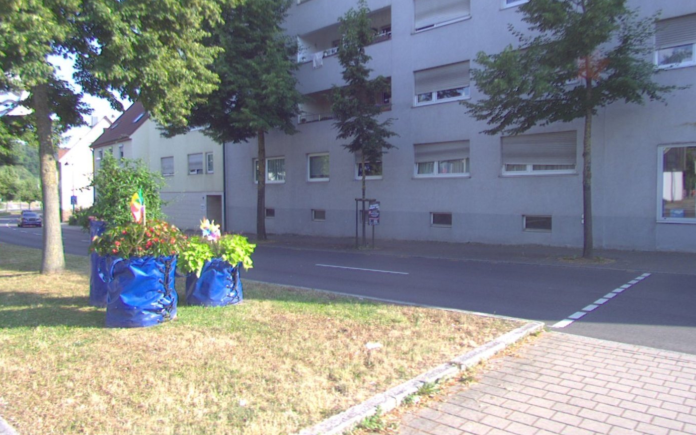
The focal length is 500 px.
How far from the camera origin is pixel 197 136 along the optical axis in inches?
1194

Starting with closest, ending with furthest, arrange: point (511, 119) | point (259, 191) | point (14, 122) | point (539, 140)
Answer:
1. point (511, 119)
2. point (539, 140)
3. point (14, 122)
4. point (259, 191)

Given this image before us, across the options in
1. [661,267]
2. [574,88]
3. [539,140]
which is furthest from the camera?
[539,140]

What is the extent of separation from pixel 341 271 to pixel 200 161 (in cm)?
2073

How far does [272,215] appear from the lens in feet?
87.8

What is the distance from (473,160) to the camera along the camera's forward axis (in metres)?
17.7

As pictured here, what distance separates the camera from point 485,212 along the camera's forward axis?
1753 centimetres

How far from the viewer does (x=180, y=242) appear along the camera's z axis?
6087mm

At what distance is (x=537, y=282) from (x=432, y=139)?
9.59 m

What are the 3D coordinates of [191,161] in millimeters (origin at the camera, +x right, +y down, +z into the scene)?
(-9808, -3424, 31156)

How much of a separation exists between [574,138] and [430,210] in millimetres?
5623

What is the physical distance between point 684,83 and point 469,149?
649cm

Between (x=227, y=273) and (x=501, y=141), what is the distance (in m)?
12.7

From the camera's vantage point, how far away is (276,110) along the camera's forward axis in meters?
19.8

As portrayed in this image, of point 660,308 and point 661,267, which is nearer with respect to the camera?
point 660,308

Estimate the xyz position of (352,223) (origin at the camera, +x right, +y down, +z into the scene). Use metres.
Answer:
(0.16, 0.24, 21.82)

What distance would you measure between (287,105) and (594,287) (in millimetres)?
12864

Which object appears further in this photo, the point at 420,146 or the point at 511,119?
the point at 420,146

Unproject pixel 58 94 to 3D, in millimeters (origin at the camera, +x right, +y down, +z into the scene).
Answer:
(-6653, -2754, 11338)

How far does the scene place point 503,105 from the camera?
14.0 meters

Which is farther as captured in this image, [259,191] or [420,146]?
[259,191]

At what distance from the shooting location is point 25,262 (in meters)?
14.1

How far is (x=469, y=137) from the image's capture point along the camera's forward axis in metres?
17.8
